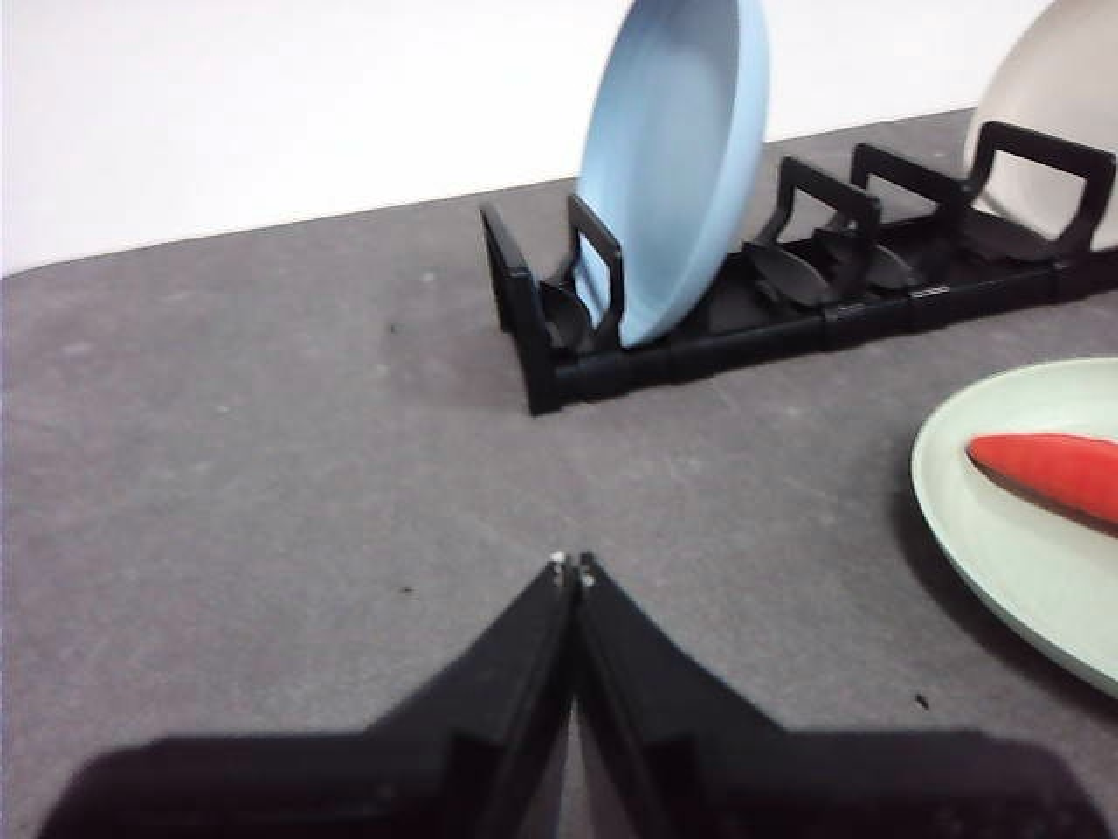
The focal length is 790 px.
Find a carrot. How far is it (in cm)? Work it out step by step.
Pixel: (1069, 471)
Edges: (1039, 493), (1059, 434)
Apparent size = sqrt((1059 - 1039)^2 + (493 - 434)^2) = 62 px
Real size: about 2.4 cm
Distance = focal length * real size / apparent size = 790 * 2.4 / 62 = 30.6 cm
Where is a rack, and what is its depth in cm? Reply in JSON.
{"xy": [863, 280], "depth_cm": 42.3}
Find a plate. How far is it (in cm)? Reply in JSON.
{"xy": [1038, 567], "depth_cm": 28.1}
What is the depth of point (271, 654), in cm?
28.6
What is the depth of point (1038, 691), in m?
0.242
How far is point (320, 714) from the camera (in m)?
0.262
